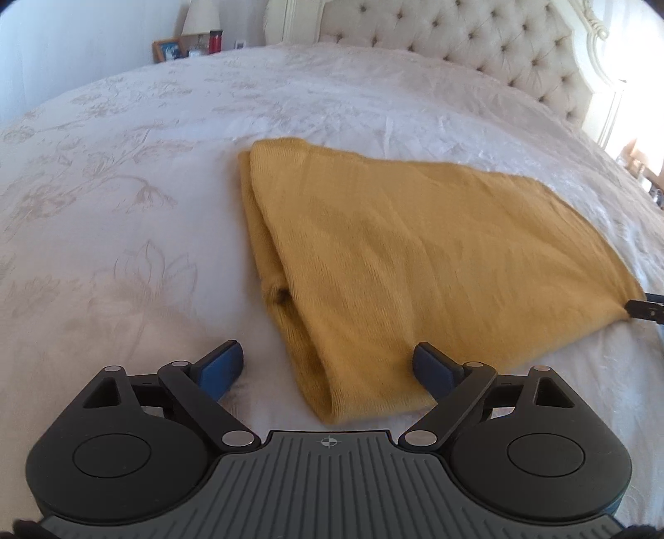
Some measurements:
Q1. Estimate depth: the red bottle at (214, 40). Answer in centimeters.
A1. Approximately 96.7 centimetres.

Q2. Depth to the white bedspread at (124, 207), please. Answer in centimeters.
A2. Close to 17.8 centimetres.

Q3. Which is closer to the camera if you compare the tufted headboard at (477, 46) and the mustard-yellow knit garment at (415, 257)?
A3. The mustard-yellow knit garment.

